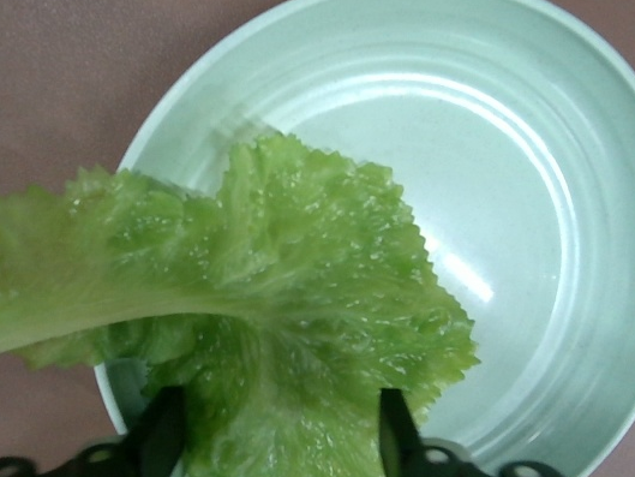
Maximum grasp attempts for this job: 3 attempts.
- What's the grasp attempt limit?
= The limit is 3 attempts.
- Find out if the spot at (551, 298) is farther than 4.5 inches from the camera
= yes
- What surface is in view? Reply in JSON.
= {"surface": "plain brown surface"}
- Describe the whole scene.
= A pale, shiny round dish sits on a brown surface. A green leaf with frilly edges reaches in from the left and covers part of the dish. Two dark gripper fingers show at the bottom of the view.
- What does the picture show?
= A crinkled green lettuce leaf lies partly over a pale mint round dish, with two black gripper fingers at the bottom edge.
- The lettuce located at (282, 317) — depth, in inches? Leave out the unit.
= 5.3
